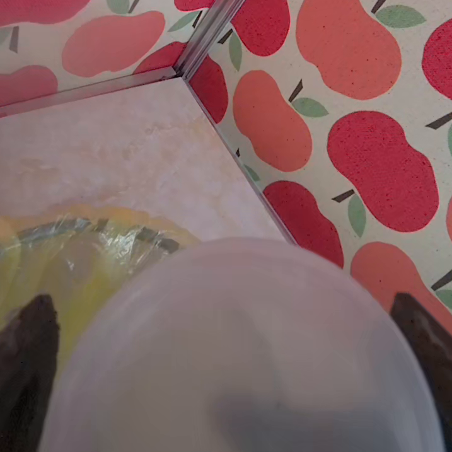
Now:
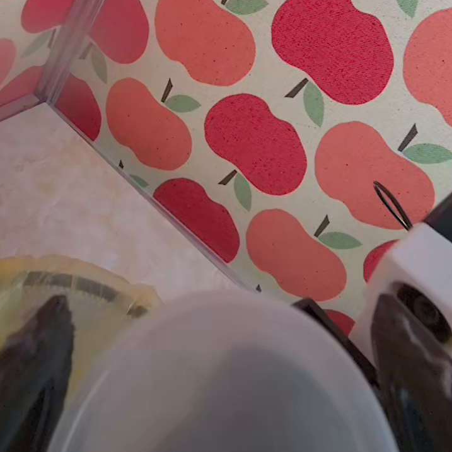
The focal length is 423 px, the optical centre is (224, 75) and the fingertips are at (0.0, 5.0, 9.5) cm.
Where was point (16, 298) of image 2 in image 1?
[127, 248]
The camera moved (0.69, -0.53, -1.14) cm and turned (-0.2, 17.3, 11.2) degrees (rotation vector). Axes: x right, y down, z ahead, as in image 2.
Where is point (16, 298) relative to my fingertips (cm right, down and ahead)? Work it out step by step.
In image 1: (127, 248)
Lens distortion: small
Without the rotation = (127, 248) rotated by (0.2, -17.3, -11.2) degrees = (21, 296)
Parallax in x = 21 - 16 = 5 px, too small to triangulate
Depth by eye: about 24.1 cm
Right of the camera: about -11.9 cm
Down from the camera: about 11.9 cm
From the fingertips = (right, down, depth) - fingertips = (-11.9, 11.9, 24.1) - (0.0, 5.0, 9.5) = (-11.9, 6.9, 14.6) cm
Is that point where the fingertips would close? no
